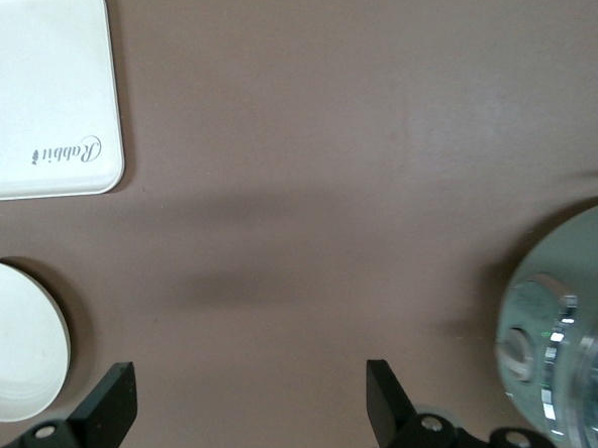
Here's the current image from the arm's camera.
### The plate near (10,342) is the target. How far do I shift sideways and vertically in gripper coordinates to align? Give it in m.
0.313 to the left / 0.119 down

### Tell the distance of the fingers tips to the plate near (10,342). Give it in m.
0.450

